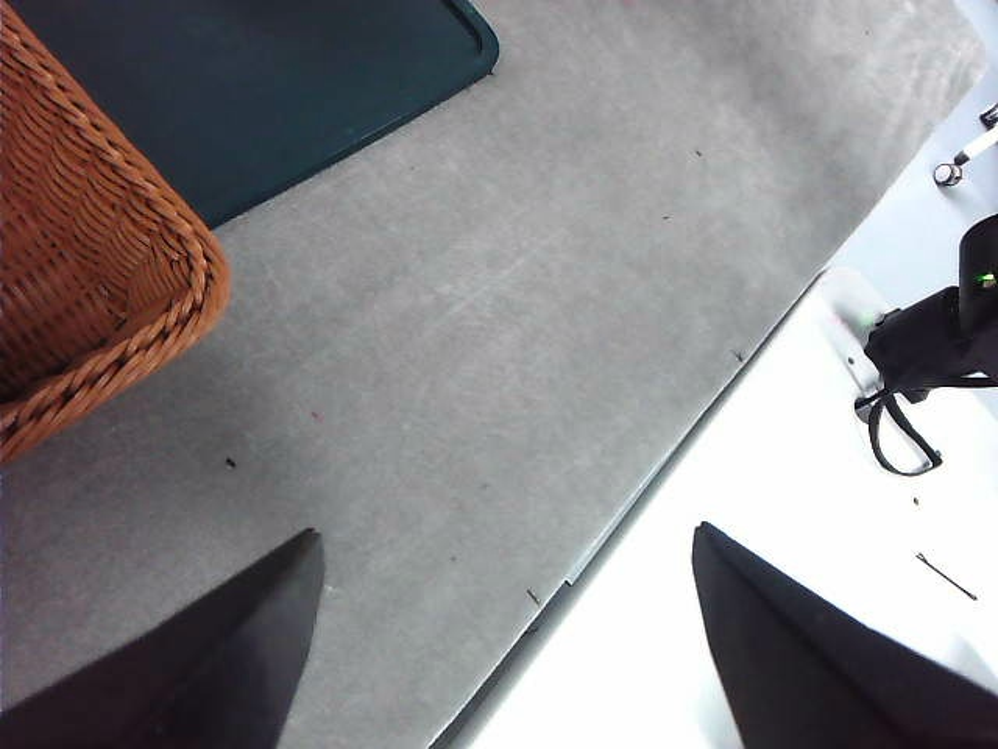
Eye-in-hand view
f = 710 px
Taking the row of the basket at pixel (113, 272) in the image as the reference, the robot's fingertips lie below it.
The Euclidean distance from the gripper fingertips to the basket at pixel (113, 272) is 26 cm.
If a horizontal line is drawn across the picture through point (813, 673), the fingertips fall above it.
